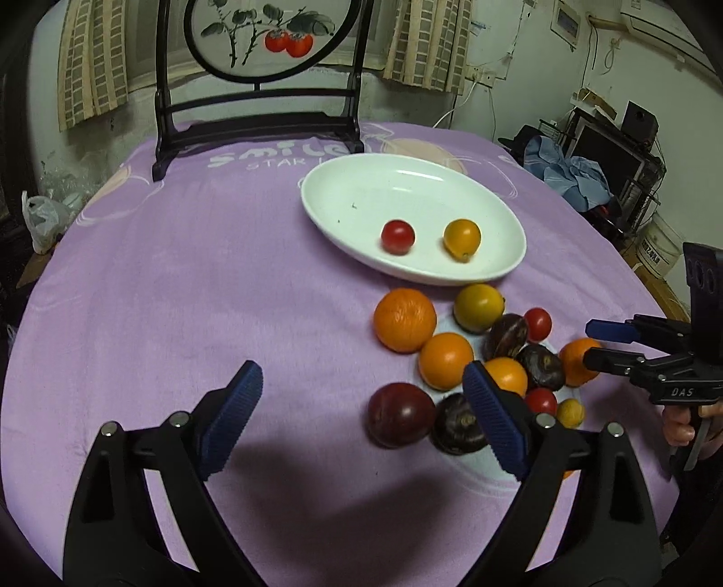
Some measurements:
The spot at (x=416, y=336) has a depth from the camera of 17.7 centimeters.
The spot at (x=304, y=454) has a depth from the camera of 13.4 centimeters.
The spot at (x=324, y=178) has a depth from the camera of 30.6 centimeters.
